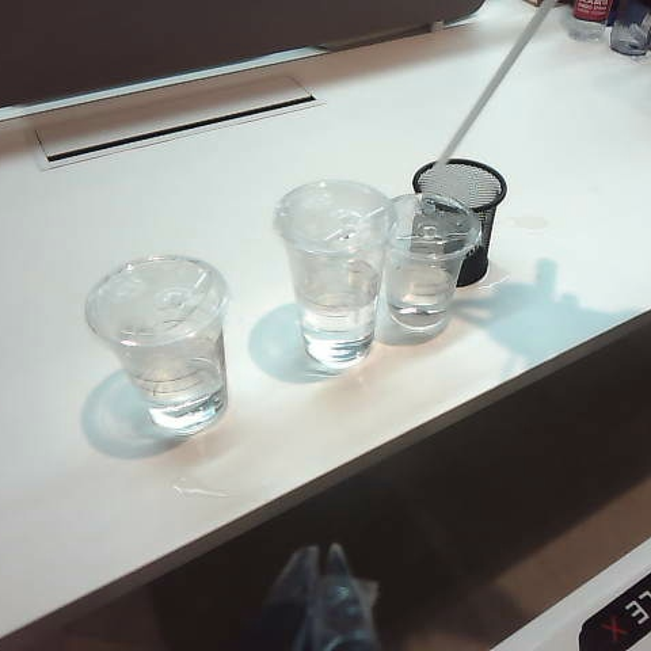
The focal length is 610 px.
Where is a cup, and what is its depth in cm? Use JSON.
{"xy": [158, 308], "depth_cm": 43.5}
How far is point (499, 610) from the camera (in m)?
1.12
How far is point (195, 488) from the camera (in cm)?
47.1
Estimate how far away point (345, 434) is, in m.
0.51
